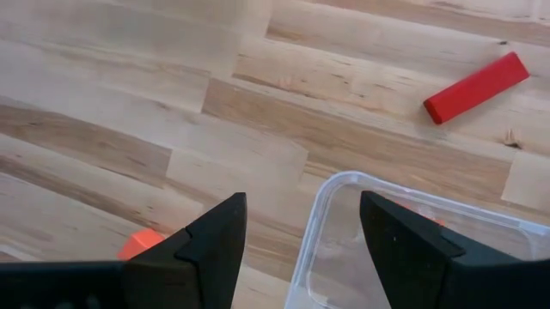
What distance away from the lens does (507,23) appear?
245 mm

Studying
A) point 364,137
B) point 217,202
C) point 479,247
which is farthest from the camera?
point 217,202

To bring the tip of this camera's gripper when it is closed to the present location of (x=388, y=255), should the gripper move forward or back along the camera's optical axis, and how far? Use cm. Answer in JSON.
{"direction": "back", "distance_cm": 2.6}

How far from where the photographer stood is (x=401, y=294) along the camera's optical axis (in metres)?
0.077

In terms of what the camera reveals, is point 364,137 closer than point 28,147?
Yes

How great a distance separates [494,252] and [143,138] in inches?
12.27

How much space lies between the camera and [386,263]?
0.086 meters

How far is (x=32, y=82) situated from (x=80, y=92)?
0.069 metres

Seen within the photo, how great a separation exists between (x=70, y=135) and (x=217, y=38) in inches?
7.97

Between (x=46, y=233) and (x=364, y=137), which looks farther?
(x=46, y=233)

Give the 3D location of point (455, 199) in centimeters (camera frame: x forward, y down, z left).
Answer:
(24.5, 3.9, -15.5)

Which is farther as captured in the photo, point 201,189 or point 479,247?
point 201,189

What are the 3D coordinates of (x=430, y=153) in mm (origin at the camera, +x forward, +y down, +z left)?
(250, -2, -135)

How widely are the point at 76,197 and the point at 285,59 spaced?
279 mm

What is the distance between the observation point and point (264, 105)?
0.279m

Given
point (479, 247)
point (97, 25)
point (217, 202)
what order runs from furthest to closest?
point (97, 25), point (217, 202), point (479, 247)

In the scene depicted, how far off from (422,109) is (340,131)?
0.249ft

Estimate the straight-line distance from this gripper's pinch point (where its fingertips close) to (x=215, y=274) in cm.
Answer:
4.9

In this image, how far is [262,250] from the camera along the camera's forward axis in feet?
0.901

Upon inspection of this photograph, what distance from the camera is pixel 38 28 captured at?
329mm

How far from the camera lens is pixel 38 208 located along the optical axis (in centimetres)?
32.1

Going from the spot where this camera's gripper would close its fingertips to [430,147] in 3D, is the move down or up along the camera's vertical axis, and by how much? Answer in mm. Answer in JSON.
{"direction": "up", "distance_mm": 26}

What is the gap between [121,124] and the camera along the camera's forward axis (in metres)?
0.305

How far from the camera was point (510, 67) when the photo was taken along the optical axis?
0.229 meters

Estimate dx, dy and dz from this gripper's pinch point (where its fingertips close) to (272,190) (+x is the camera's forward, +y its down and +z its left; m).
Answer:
(0.166, 0.016, 0.018)

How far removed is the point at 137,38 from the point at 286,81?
0.578ft

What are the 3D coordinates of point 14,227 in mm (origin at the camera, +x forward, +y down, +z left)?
(325, 86, 314)
